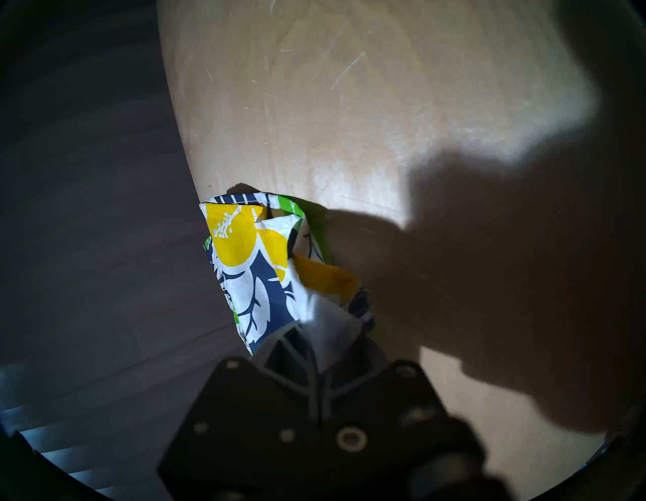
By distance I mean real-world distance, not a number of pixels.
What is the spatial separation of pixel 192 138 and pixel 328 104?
1.112 ft

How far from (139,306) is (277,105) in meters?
1.123

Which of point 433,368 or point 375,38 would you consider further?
point 433,368

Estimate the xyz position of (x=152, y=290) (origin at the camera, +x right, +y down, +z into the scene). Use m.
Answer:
(-0.686, 0.175, 0.942)

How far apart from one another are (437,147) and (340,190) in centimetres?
4.8

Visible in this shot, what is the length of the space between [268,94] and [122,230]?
100.4cm

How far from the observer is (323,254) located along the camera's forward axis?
0.456 feet

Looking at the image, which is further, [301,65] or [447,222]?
[301,65]

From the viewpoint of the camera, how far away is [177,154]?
0.876 m

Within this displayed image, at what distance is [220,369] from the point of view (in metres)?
0.072

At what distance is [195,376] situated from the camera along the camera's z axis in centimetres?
111.0

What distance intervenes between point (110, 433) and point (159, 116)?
147.7cm

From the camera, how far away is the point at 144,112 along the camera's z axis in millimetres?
768

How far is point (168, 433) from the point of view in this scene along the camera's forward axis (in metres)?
1.074

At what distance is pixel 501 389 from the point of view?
0.233 feet

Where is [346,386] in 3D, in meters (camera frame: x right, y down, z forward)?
(0.008, 0.040, 0.069)

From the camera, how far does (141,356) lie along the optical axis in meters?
0.964

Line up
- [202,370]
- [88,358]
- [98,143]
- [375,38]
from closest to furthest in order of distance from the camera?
[375,38] < [98,143] < [88,358] < [202,370]

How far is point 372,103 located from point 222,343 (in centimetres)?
129.0

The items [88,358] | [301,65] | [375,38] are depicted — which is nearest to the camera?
[375,38]

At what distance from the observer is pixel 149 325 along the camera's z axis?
96.2cm

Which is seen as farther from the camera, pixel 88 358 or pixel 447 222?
pixel 88 358

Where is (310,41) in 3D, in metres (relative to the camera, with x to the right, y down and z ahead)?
(-0.004, -0.082, 0.087)
